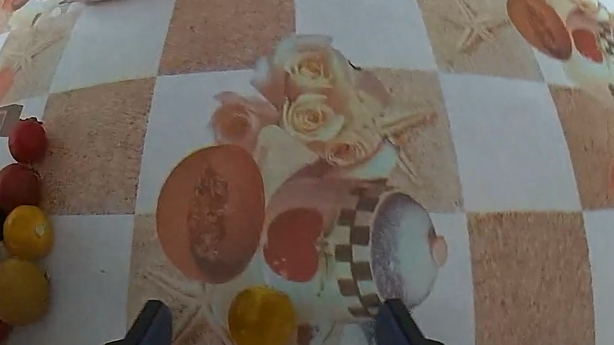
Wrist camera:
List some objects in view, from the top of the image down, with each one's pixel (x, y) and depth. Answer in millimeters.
red cherry tomato: [27, 139]; 141 mm
orange fruit: [28, 233]; 126 mm

